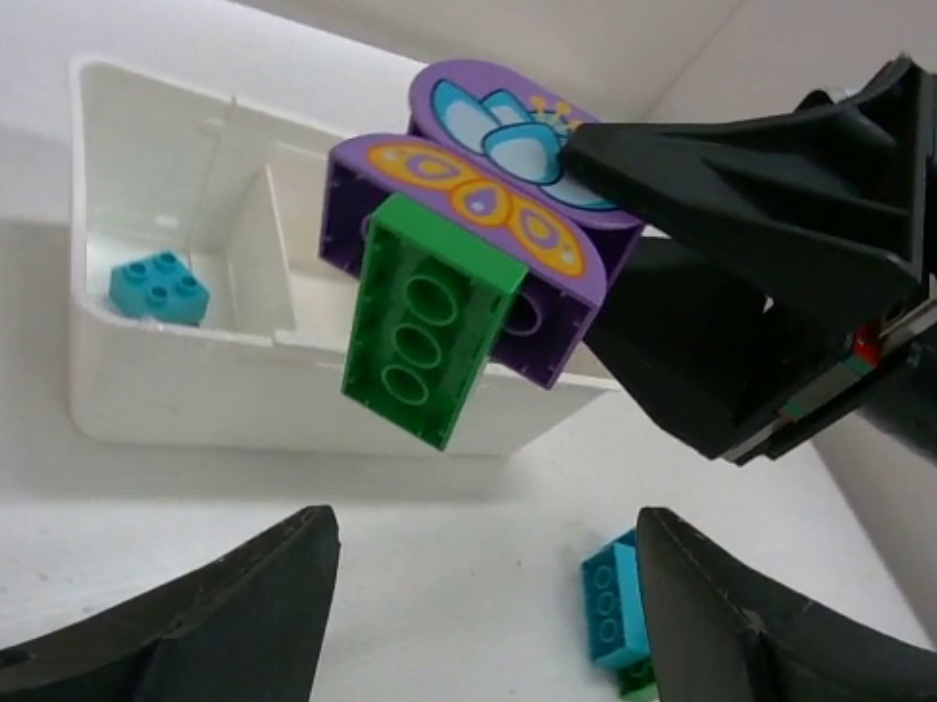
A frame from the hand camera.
Would a small move of the gripper to the camera's left take it farther from the small green brick at (x=639, y=689)?
yes
If the two objects switched spots, which would shift right in the camera's view, the purple brick at (x=480, y=108) or the small green brick at (x=639, y=689)?
the purple brick
If a radar at the camera scanned the scene, which of the small green brick at (x=639, y=689) or the purple brick at (x=480, y=108) would give the shorter echo delay?
the purple brick
Pulling a blind down over this picture from the top, which disappears first: the small green brick at (x=639, y=689) or the purple brick at (x=480, y=108)?
the purple brick
